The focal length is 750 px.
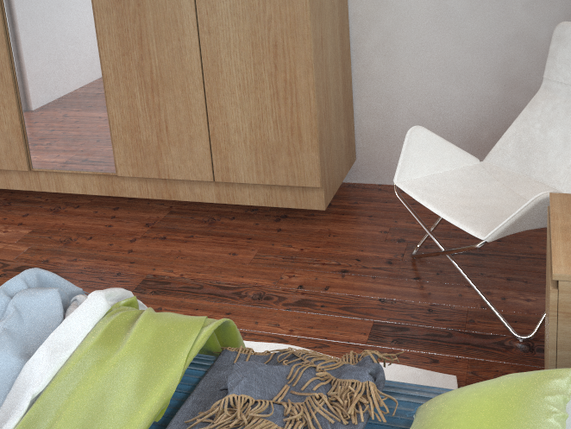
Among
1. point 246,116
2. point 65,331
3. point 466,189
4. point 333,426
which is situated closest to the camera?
point 333,426

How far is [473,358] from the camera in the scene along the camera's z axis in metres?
2.24

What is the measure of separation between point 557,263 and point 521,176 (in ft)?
3.53

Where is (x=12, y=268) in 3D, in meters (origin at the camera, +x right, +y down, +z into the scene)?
(-1.05, 0.21, 2.94)

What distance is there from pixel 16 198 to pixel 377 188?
1.71 metres

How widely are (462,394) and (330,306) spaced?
1174 mm

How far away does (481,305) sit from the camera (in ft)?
8.17

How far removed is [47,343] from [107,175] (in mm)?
1569

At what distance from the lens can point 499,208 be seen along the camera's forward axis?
96.5 inches

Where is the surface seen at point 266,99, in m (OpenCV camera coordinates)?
(-0.07, -0.43, 2.78)

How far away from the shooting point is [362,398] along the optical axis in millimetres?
1533

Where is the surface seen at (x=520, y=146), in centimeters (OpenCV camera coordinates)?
(83, -24, 269)

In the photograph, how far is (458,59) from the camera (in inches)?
122

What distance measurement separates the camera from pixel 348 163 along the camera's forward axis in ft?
10.8

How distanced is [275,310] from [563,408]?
1328 millimetres

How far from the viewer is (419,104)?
3227 millimetres

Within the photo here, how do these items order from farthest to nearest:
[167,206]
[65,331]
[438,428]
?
[167,206] → [65,331] → [438,428]

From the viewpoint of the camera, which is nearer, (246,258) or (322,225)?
(246,258)

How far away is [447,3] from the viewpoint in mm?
3009

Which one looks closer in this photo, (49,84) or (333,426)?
(333,426)

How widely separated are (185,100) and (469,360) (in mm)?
1404

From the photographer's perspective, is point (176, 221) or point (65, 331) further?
point (176, 221)

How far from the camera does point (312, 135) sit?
9.14 ft
